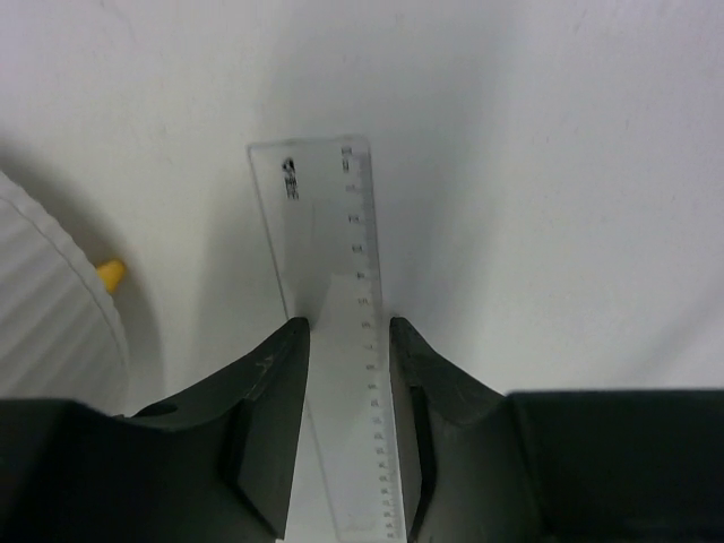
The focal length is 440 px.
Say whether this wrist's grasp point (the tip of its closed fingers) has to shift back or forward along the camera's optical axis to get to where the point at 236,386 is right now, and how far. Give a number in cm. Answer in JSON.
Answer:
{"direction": "back", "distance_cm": 6.2}

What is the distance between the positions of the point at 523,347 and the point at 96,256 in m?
0.148

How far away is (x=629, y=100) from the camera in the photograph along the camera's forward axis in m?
0.110

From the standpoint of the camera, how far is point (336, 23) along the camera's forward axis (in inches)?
4.09

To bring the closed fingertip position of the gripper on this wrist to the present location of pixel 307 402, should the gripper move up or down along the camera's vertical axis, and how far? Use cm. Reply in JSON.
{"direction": "down", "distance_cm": 3.3}

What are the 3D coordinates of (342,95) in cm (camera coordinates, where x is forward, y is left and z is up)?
(11.3, 0.6, 4.7)

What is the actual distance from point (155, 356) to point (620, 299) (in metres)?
0.166

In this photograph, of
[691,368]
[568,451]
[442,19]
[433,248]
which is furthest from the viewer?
[691,368]

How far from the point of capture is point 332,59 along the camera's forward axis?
10.8 cm

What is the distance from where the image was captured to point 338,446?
19.1 cm

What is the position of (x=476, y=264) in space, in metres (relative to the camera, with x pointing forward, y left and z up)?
(0.138, -0.035, 0.004)

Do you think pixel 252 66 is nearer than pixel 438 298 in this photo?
Yes

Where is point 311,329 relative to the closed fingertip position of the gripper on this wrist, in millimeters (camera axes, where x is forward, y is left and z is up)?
(7, 13, -2)

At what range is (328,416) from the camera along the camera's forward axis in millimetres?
181

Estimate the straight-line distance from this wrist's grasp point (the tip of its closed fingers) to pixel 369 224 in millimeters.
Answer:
37

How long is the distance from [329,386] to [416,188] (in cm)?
8.6

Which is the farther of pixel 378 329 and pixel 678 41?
pixel 378 329

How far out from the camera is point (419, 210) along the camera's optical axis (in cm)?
12.9

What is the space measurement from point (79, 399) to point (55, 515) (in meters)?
0.087

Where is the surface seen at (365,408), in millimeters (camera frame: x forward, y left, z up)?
(177, 0, -53)

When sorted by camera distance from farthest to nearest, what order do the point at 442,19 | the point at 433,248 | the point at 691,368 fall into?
the point at 691,368
the point at 433,248
the point at 442,19

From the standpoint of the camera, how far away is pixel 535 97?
11.1 centimetres

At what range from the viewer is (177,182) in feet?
0.419

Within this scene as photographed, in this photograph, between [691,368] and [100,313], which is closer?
[100,313]

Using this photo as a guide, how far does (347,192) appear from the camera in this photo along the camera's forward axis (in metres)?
0.127

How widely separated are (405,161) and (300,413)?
0.076m
